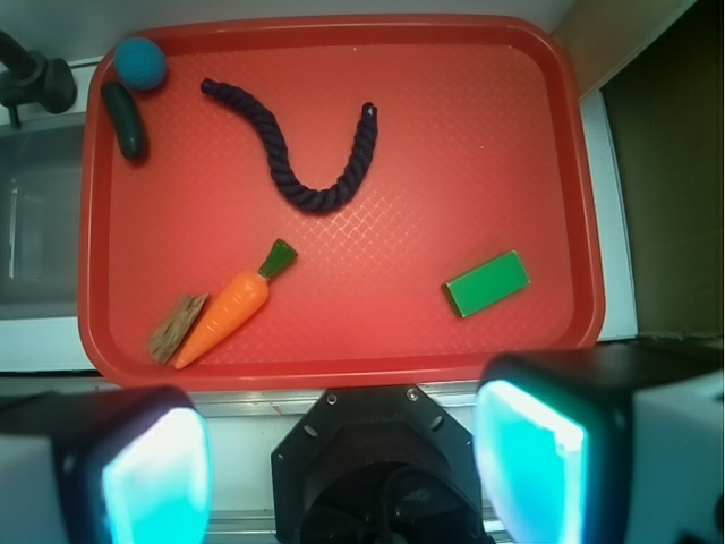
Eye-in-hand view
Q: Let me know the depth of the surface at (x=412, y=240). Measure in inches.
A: The camera is 11.9 in from the surface at (x=412, y=240).
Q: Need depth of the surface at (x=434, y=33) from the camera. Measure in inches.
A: It's 12.4 in away.
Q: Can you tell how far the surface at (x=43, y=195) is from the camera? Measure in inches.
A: 11.9 in from the camera.
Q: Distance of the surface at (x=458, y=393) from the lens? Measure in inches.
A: The depth is 11.5 in.
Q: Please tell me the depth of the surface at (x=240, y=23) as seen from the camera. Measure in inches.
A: 12.1 in from the camera.
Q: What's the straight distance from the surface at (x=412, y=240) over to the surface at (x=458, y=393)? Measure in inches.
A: That's roughly 5.0 in.
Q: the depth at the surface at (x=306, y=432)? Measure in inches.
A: Around 10.2 in.
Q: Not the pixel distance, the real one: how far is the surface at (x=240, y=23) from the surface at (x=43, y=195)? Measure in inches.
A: They're about 8.9 in apart.
